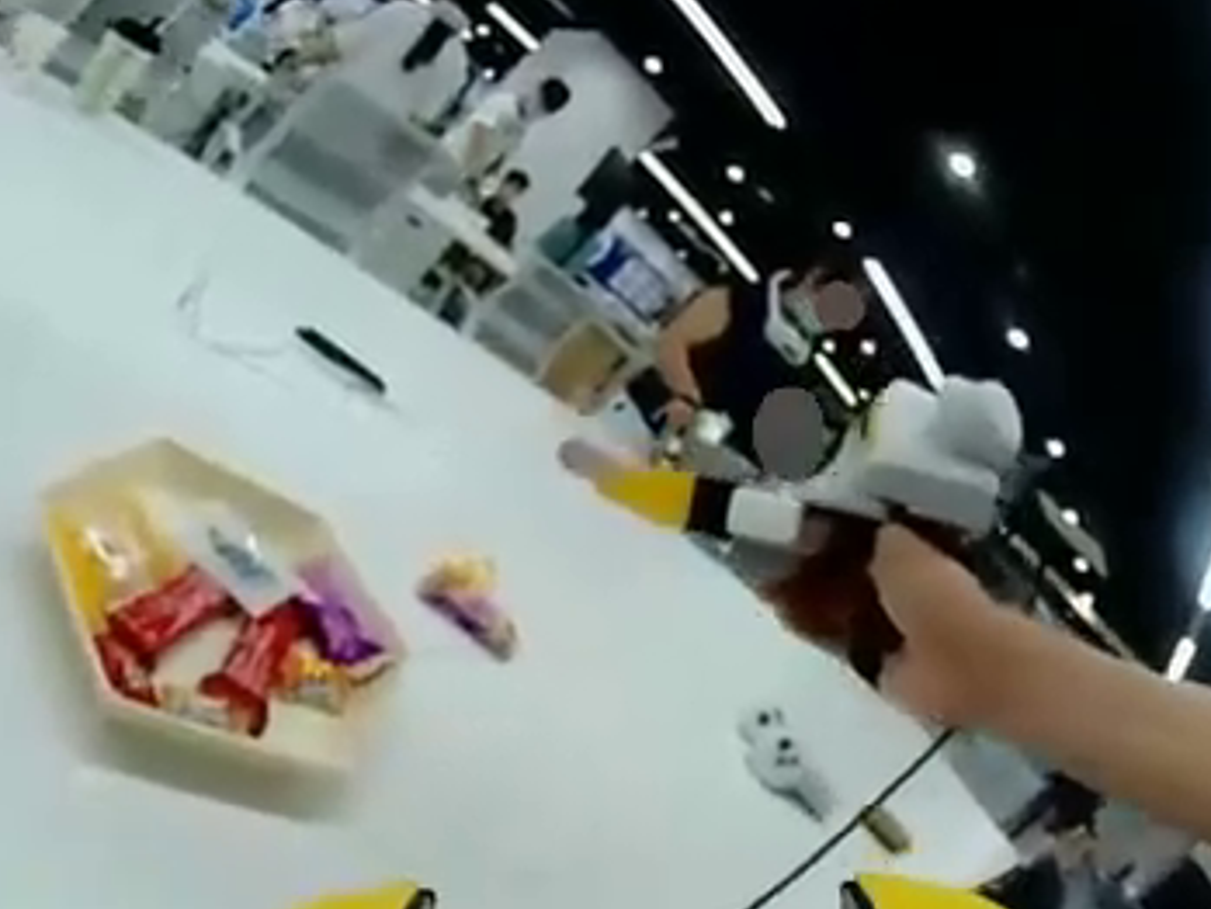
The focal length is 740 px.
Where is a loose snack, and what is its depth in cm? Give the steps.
Pixel: (463, 605)
Endpoints: (434, 566), (516, 631)
Size in the image = √((516 − 434)² + (631 − 566)²) = 105 px
Physical size ≈ 7.9 cm
Depth = focal length × physical size ÷ size in the image = 740 × 7.9 ÷ 105 = 55.7 cm
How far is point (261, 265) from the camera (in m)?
0.79
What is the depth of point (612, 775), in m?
0.53
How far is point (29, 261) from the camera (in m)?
0.40
